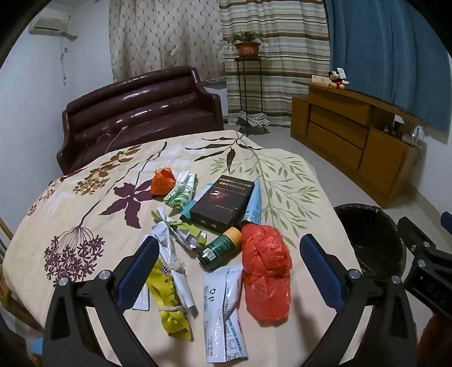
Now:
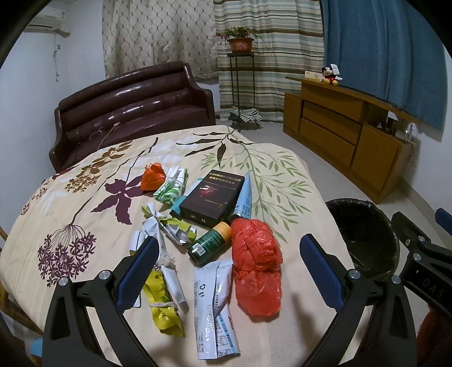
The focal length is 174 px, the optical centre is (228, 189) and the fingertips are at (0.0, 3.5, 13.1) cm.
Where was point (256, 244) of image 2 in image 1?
[267, 250]
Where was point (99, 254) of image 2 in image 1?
[107, 257]
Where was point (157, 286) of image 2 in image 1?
[166, 290]
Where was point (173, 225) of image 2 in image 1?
[183, 230]
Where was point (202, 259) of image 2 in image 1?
[212, 264]
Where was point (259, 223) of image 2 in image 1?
[270, 228]
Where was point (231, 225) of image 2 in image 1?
[241, 231]
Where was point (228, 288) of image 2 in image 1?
[238, 293]
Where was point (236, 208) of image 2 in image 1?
[246, 214]
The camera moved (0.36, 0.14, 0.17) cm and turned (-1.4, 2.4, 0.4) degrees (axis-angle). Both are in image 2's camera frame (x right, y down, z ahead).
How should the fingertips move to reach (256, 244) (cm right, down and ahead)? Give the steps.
Same point in image 1: (267, 250)
Lens distortion: small
Corrected for the turn = (267, 250) rotated by (1.4, -2.4, -0.4) degrees = (260, 245)
Shift in x = 260 − 256 = 4 px, too small to triangulate
Depth by eye ≈ 13.7 cm
Right of the camera ≈ 2.3 cm
Down from the camera ≈ 4.5 cm
From the fingertips = (right, down, depth) − fingertips = (2.3, 4.5, 13.7) − (0.0, 3.5, 13.1) = (2.3, 1.0, 0.6) cm
Between the fingers? maybe
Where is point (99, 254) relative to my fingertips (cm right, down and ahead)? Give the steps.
Same point in image 1: (107, 257)
Lens distortion: too large to triangulate
Depth by eye ≈ 17.2 cm
Right of the camera ≈ -17.3 cm
Down from the camera ≈ 8.6 cm
From the fingertips = (right, down, depth) − fingertips = (-17.3, 8.6, 17.2) − (0.0, 3.5, 13.1) = (-17.3, 5.1, 4.1) cm
Between the fingers? no
